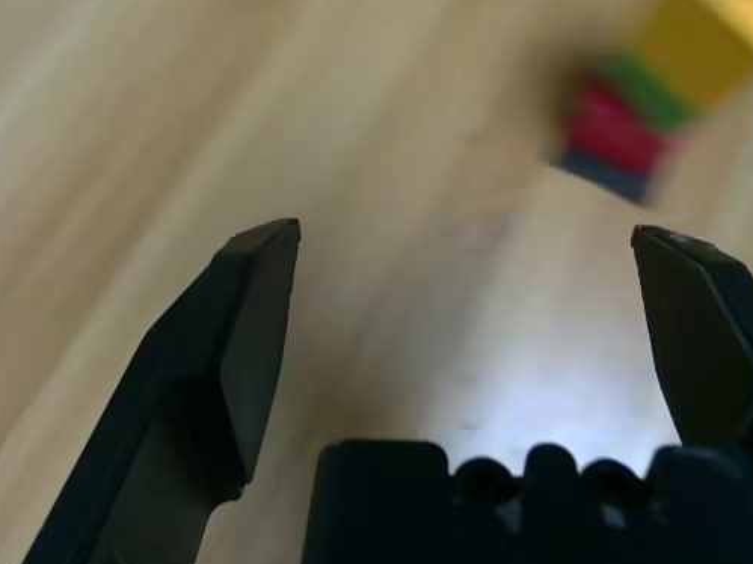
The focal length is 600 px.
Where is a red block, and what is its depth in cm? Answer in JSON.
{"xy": [607, 130], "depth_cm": 23.8}
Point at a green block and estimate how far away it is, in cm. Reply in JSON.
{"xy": [645, 92], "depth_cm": 20.9}
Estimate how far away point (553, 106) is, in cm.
26.8
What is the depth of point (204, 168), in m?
0.253
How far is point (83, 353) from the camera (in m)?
0.231
